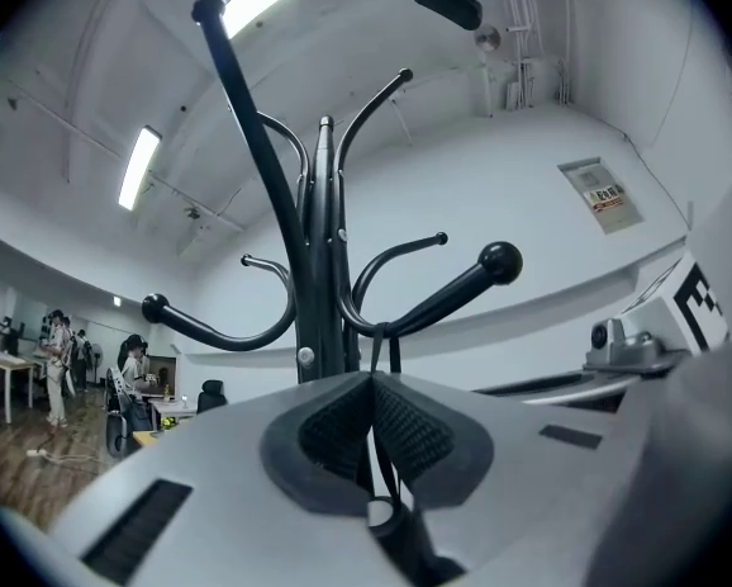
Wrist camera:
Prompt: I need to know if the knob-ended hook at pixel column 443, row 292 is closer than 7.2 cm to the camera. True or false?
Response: False.

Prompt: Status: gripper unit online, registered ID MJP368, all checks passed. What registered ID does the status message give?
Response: The ID is MJP368.

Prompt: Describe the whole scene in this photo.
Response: A wide-angle view looks past a gripper at a coat stand with curved arms, with a strap hanging between the jaws. Behind it is a large indoor room with pale walls, ceiling lights and a wooden-looking floor. People and tables are visible off to the left, and a device with a black-and-white marker is on the right.

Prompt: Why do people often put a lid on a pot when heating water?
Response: A lid traps heat and steam, so the water boils sooner and uses less energy.

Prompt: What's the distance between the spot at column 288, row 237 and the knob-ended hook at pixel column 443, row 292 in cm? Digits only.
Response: 10.2

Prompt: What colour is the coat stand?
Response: The coat stand is black.

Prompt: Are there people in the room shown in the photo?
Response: Yes, a few people can be seen in the background on the left.

